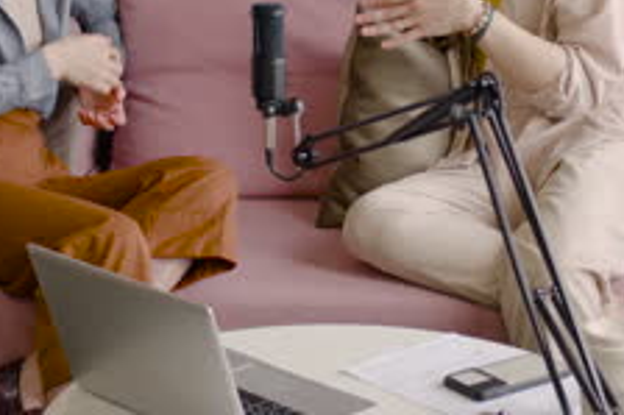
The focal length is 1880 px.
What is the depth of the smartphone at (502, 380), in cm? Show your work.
Opposite edges: (447, 388), (545, 364)
Physical span across the line of sight ≈ 11.4 cm
Span in pixels = √((545 - 447)² + (388 - 364)²) = 101 px
Depth = focal length · physical span / span in pixels = 1880 · 11.4 / 101 = 212.2 cm
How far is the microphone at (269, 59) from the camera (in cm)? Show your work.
Opposite edges: (269, 1), (269, 115)
Physical span across the line of sight ≈ 11.0 cm
Span in pixels = 115 - 1 = 114 px
Depth = focal length · physical span / span in pixels = 1880 · 11.0 / 114 = 181.4 cm
